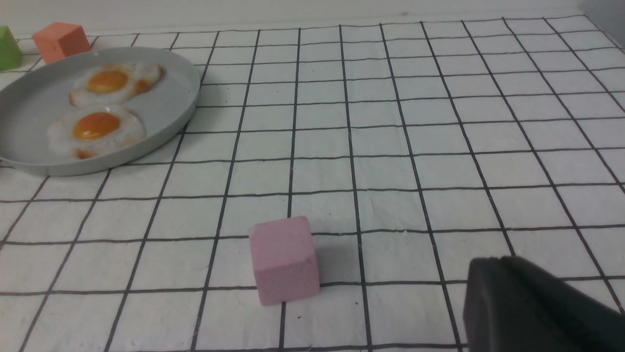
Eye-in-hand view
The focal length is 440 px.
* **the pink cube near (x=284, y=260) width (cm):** 3.4
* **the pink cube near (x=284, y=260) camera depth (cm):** 23.6
